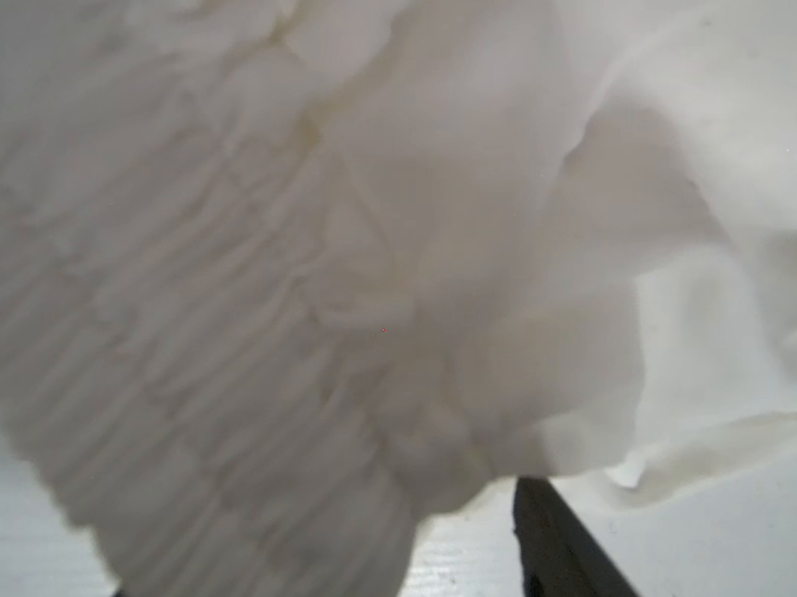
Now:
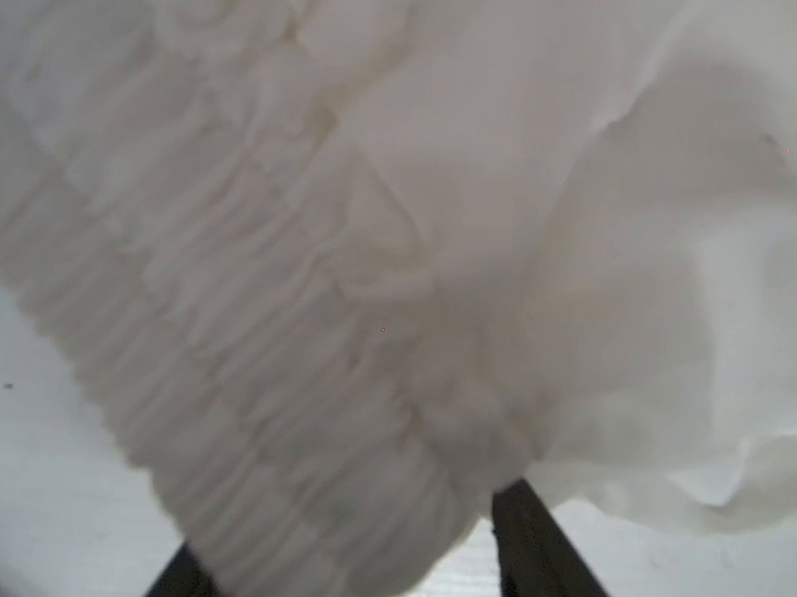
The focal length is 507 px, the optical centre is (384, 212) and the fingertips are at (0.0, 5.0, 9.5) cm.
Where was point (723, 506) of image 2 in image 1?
[635, 487]
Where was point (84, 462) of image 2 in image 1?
out of view
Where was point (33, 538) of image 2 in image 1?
out of view
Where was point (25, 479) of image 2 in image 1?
out of view
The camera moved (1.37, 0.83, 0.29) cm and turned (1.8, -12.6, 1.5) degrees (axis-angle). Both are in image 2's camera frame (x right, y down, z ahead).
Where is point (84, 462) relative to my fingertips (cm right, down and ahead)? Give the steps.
In image 1: out of view, so can't triangulate
Depth by eye: about 11.5 cm
Right of the camera: about -6.8 cm
Down from the camera: about 5.3 cm
Offset = (right, down, depth) - fingertips = (-6.8, 5.3, 11.5) - (0.0, 5.0, 9.5) = (-6.8, 0.3, 2.0) cm
Would closing now pinch that exact spot? no
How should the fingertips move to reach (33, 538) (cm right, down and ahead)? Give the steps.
In image 1: out of view, so can't triangulate
Depth by eye: about 11.4 cm
Right of the camera: about -7.9 cm
Down from the camera: about 6.9 cm
Offset = (right, down, depth) - fingertips = (-7.9, 6.9, 11.4) - (0.0, 5.0, 9.5) = (-7.9, 1.9, 1.9) cm
Would closing now pinch that exact spot? no
